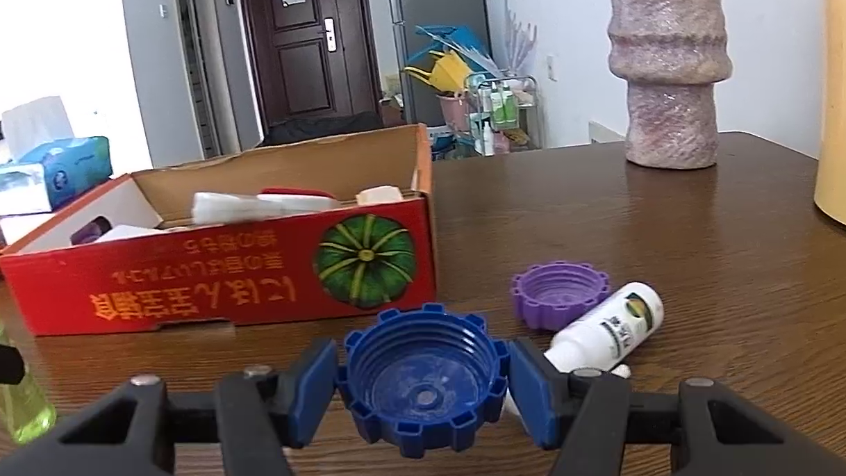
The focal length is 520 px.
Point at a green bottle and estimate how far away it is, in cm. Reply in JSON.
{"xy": [26, 413], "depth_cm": 18.7}
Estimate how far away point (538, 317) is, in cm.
25.7
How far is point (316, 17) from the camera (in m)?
4.36
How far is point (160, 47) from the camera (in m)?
2.76
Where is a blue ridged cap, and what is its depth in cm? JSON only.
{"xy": [419, 379], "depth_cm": 14.3}
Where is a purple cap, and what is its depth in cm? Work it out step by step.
Pixel: (554, 294)
Opposite edges: (513, 304), (609, 287)
Span in pixels = √((609 - 513)² + (304 - 287)²) = 97 px
True span ≈ 5.3 cm
Distance = focal length × true span / span in pixels = 520 × 5.3 / 97 = 28.4 cm
